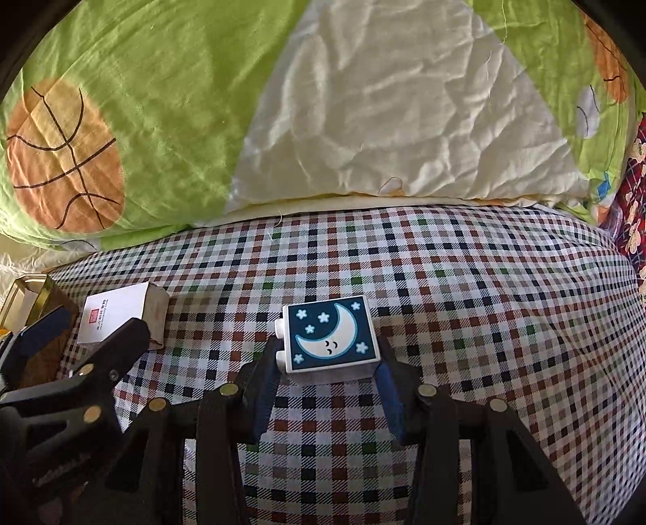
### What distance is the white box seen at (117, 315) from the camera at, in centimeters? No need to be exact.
Roughly 11 centimeters from the viewpoint.

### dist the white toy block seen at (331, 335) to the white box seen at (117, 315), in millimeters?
The distance is about 135 millimeters.

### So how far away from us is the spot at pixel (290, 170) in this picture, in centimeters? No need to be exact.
15 centimeters or so.

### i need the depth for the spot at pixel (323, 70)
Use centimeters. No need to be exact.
Roughly 10 centimeters.

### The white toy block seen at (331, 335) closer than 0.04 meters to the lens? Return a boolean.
False

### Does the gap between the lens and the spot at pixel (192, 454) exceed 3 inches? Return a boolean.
True

